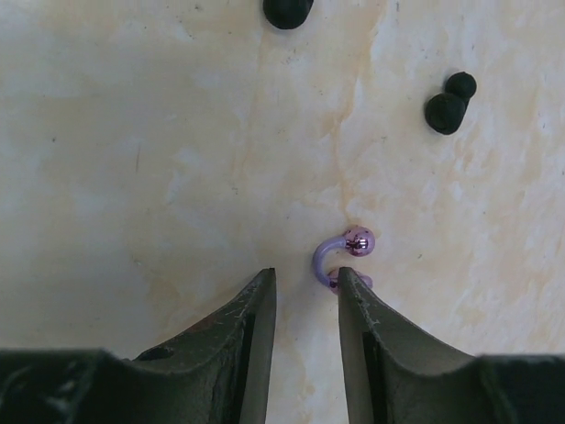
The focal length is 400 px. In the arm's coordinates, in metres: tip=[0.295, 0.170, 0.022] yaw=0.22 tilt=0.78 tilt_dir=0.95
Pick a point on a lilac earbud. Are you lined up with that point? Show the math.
Lilac earbud: pixel (358, 239)
Going straight down, the gripper lands at: (289, 266)
Error right in the picture ≈ 0.027 m
Error up in the picture ≈ 0.008 m
Picture right, in the arm's axes = (cos(yaw), sin(yaw)) = (cos(0.22), sin(0.22)) = (0.976, 0.218)
Picture up, in the arm's axes = (-sin(yaw), cos(yaw)) = (-0.218, 0.976)
Move = error right · picture right + error up · picture up = 0.027 · (0.976, 0.218) + 0.008 · (-0.218, 0.976) = (0.025, 0.014) m
Goal = tip + move = (0.295, 0.170) + (0.025, 0.014) = (0.320, 0.184) m
Length of the move = √(0.025² + 0.014²) = 0.029 m
Lined up (within 0.02 m)? 0.029 ≥ 0.02, so no
